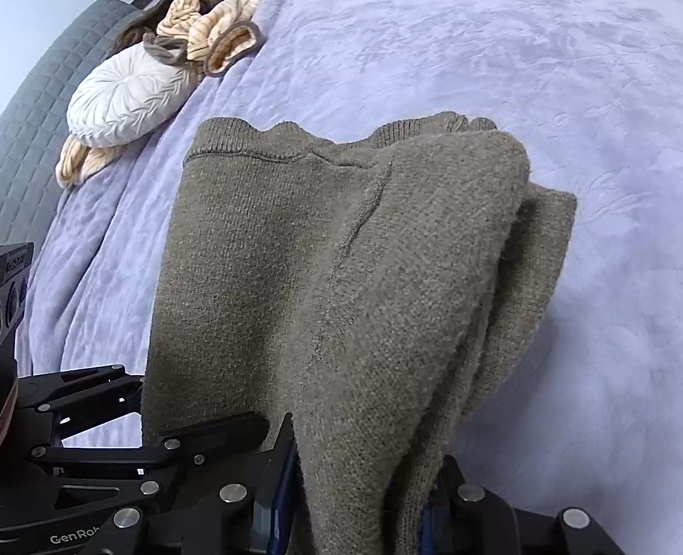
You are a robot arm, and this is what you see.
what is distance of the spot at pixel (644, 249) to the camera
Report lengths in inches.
Around 6.5in.
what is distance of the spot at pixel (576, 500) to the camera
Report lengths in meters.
Close to 0.137m.
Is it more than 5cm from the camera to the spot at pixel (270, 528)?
yes
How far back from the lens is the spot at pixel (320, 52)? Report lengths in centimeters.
43.8cm, roughly.
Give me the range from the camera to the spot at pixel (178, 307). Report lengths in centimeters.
Roughly 14.4cm.
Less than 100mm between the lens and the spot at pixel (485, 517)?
yes
